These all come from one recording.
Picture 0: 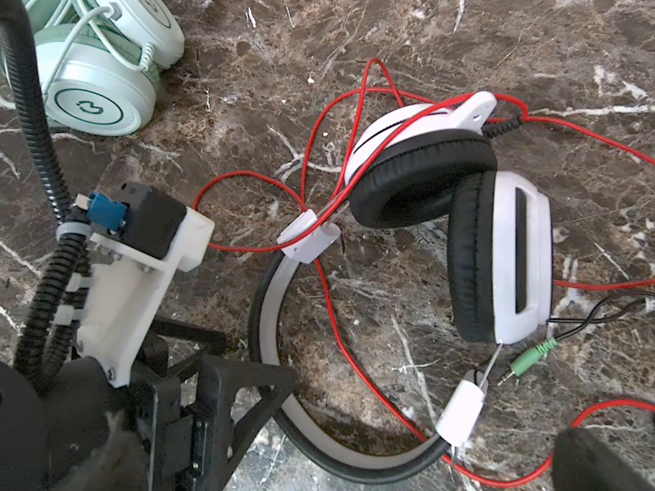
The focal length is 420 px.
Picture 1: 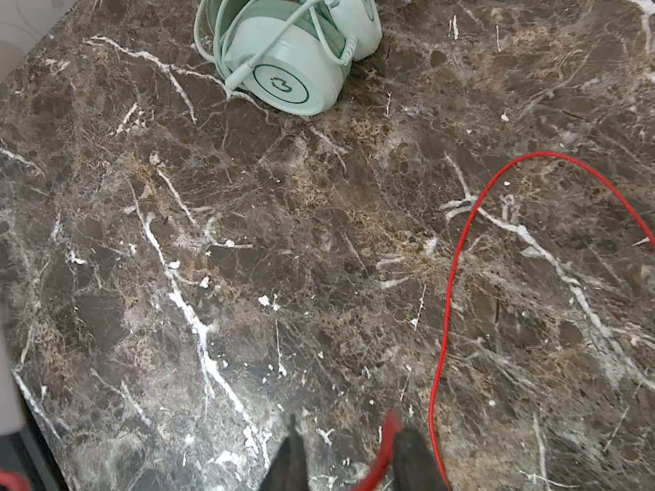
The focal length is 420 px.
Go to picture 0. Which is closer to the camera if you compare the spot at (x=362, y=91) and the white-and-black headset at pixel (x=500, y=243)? Going with the white-and-black headset at pixel (x=500, y=243).
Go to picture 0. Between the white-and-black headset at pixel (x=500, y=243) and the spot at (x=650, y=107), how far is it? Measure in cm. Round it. I get 21 centimeters.
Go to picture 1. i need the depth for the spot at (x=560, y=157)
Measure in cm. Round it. Around 32 centimeters.
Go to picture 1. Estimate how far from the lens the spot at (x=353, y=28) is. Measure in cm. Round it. Depth: 34 centimeters.
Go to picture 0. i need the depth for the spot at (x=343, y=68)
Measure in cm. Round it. I'd estimate 38 centimeters.
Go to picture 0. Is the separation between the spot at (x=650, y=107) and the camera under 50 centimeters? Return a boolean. true
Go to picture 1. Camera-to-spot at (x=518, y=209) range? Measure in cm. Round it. 32 centimeters from the camera.
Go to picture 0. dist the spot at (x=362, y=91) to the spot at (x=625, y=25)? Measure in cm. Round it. That's roughly 22 centimeters.
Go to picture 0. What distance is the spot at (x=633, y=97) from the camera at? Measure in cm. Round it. About 31 centimeters.
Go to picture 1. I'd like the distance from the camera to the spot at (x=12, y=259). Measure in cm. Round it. I'd say 48 centimeters.
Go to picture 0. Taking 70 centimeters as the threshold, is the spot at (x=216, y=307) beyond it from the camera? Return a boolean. false
